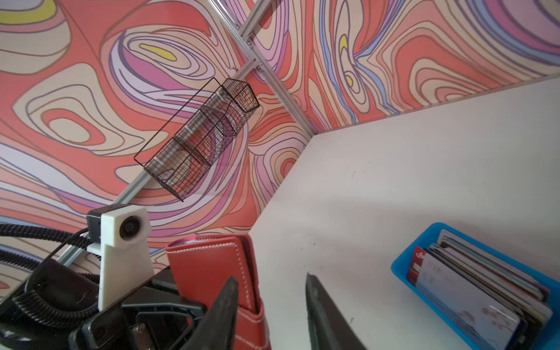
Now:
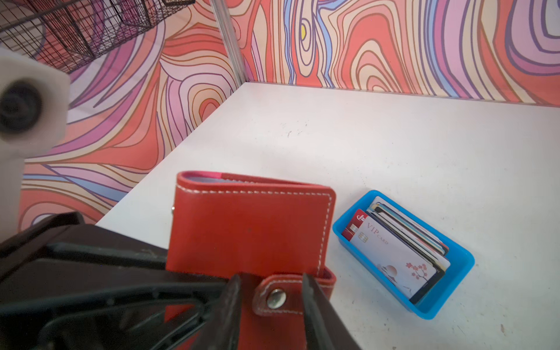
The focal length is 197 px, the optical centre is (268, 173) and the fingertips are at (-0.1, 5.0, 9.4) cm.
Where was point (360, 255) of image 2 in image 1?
[429, 299]
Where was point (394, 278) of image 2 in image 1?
[474, 327]
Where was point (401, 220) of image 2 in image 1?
[474, 255]
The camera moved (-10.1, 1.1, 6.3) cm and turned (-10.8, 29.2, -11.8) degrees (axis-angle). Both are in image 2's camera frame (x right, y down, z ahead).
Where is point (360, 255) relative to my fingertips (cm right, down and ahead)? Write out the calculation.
In image 1: (429, 299)
Lens distortion: small
Without the rotation = (429, 299) rotated by (10.8, -29.2, 11.8) degrees = (280, 247)
Parallax in x = 280 - 360 = -80 px
Pixels from centre = 280 - 268 = 12 px
Depth = (focal length * move right - pixels from centre * move ahead) / parallax = (197 * (-10.1) - 12 * 6.3) / (-80) = (-1989.7 - 75.6) / (-80) = -2065.3 / (-80) = 25.8 cm
Right of the camera ≈ 12.2 cm
Down from the camera ≈ 10.1 cm
From the fingertips = (right, down, depth) - fingertips = (12.2, 10.1, 25.8) - (-0.1, 5.0, 9.4) = (12.3, 5.1, 16.4) cm
If I closed now, would that point be between the fingertips? no
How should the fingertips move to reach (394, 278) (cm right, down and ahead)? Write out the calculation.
In image 1: (474, 327)
Lens distortion: small
Without the rotation = (474, 327) rotated by (10.8, -29.2, 11.8) degrees = (300, 263)
Parallax in x = 300 - 394 = -94 px
Pixels from centre = 300 - 268 = 32 px
Depth = (focal length * move right - pixels from centre * move ahead) / parallax = (197 * (-10.1) - 32 * 6.3) / (-94) = (-1989.7 - 201.6) / (-94) = -2191.3 / (-94) = 23.3 cm
Right of the camera ≈ 15.0 cm
Down from the camera ≈ 11.6 cm
From the fingertips = (right, down, depth) - fingertips = (15.0, 11.6, 23.3) - (-0.1, 5.0, 9.4) = (15.1, 6.6, 13.9) cm
If I closed now, would that point be between the fingertips? no
